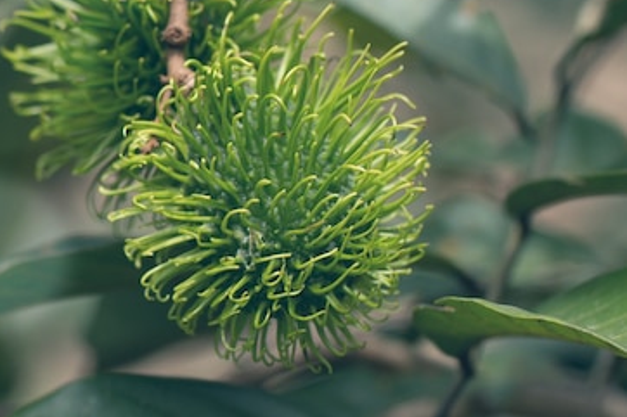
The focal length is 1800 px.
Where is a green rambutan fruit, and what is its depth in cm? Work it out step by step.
Location: (276, 194)
Edge pixels: (234, 353), (317, 21)
Size in the image = sqrt((317 - 234)^2 + (353 - 21)^2) = 342 px
True size ≈ 5.7 cm
Depth = focal length * true size / size in the image = 1800 * 5.7 / 342 = 30.0 cm
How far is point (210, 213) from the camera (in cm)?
30.2
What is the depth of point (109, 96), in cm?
32.1
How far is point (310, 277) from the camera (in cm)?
30.0
